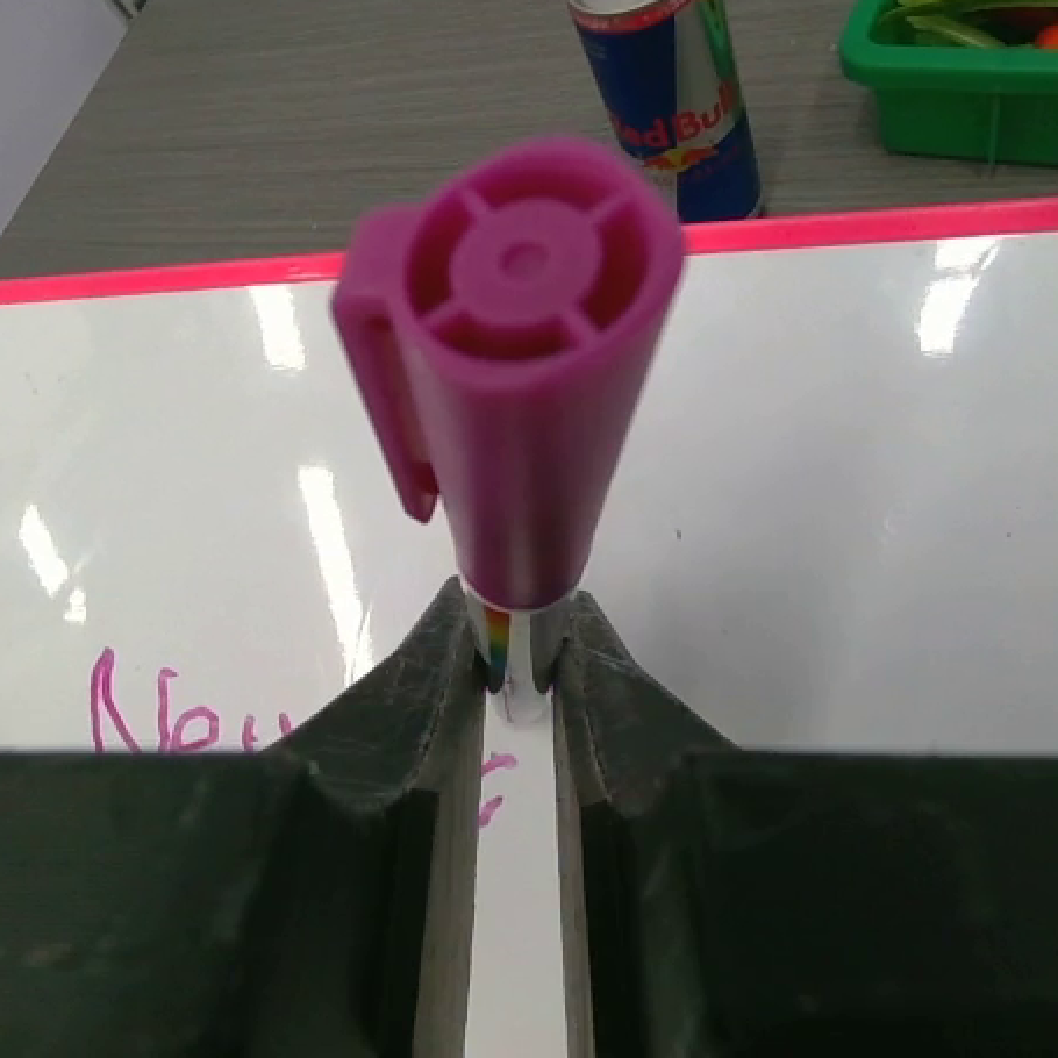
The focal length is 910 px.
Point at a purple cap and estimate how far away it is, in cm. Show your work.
Location: (498, 308)
Edges: (332, 306), (633, 403)
Span in the image = sqrt((633 - 332)^2 + (403 - 306)^2) = 316 px
Actual span: about 1.6 cm
Distance from the camera = focal length * actual span / span in the image = 910 * 1.6 / 316 = 4.6 cm
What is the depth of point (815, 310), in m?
0.166
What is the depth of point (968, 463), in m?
0.162
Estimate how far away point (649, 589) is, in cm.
18.3
